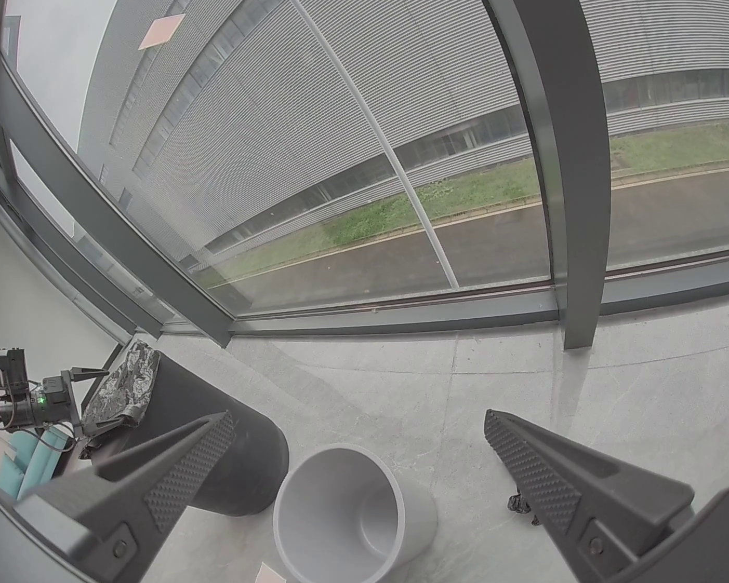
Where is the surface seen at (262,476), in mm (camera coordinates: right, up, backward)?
(-257, -474, -582)

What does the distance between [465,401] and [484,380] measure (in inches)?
2.46

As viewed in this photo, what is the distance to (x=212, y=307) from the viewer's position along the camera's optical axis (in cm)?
124.6

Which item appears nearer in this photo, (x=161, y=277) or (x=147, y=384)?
(x=147, y=384)

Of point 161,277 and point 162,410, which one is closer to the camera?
point 162,410

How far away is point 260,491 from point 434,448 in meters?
0.457

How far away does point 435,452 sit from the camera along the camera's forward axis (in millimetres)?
521

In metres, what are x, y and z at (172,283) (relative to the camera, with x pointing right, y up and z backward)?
(-0.895, 0.030, -1.086)

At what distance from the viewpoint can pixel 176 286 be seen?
1.099 meters

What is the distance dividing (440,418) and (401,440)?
0.344ft

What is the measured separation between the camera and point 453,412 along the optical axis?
0.560 meters

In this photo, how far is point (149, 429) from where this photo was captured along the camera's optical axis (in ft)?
1.291

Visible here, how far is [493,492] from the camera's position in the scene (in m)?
0.412

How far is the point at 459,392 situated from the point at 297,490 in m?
0.398

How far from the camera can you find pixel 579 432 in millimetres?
392

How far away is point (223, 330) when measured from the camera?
1287 mm

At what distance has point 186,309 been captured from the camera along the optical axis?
1.139 metres

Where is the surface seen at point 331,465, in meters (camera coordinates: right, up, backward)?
(-0.054, -0.302, -0.417)

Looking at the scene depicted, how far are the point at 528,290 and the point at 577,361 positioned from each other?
0.203 meters

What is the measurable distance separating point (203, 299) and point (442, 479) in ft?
4.109
